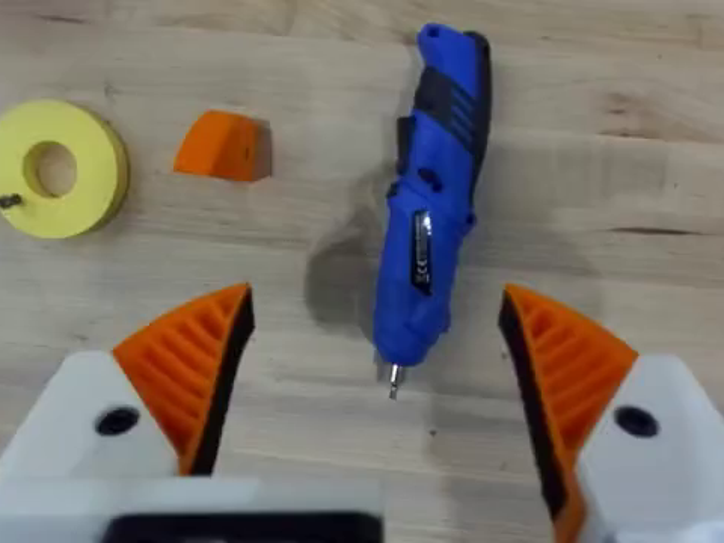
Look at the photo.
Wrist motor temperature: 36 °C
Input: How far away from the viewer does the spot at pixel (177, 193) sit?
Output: Roughly 37.0 cm.
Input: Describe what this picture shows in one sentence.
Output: A gripper with two orange, ridged fingers is over a wooden surface holding a blue electric screwdriver, a yellow ring and a small orange block.
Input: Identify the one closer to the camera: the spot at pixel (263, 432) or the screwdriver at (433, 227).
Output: The screwdriver at (433, 227).
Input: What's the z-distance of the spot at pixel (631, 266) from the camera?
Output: Roughly 36.5 cm.
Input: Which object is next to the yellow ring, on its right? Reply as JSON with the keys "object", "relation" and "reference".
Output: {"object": "small orange block", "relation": "next to", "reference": "yellow ring"}
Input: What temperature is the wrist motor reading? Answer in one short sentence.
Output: The wrist motor is at 36 °C.
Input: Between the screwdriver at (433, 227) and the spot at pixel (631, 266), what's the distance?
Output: Roughly 14.4 cm.
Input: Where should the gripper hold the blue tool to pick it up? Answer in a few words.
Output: Around the middle of its body
